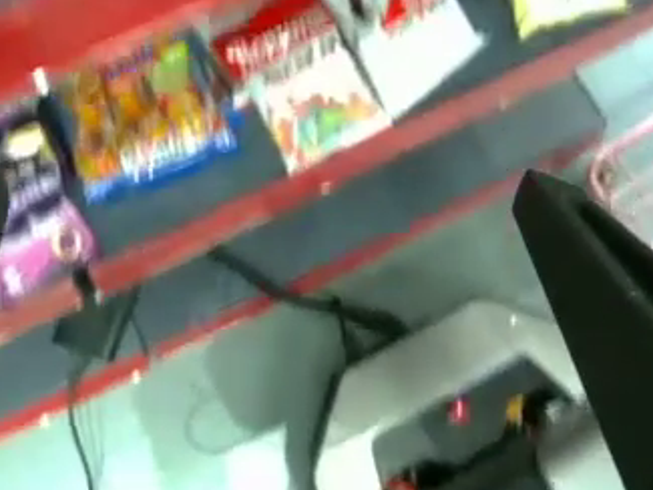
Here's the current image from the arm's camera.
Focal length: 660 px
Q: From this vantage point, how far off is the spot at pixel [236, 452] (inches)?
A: Maybe 42 in.
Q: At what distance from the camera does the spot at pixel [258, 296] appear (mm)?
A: The camera is 1040 mm from the spot at pixel [258, 296].
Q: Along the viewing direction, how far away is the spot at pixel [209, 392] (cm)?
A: 107 cm.
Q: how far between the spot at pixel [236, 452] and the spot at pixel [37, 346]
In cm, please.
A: They're about 37 cm apart.
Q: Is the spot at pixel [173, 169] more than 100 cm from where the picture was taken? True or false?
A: false
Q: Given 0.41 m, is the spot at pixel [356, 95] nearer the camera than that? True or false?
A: false
